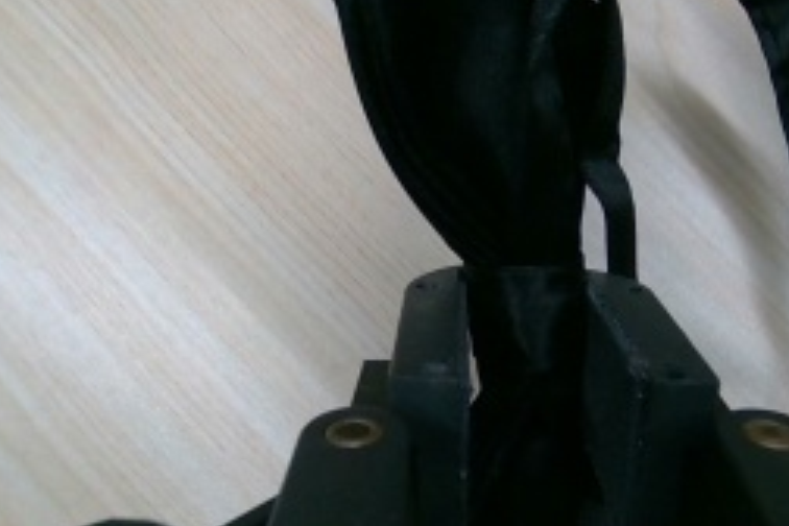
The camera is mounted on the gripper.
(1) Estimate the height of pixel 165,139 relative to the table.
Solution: Its height is 0 mm.
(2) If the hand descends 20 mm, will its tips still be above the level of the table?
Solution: yes
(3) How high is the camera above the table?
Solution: It's 159 mm up.
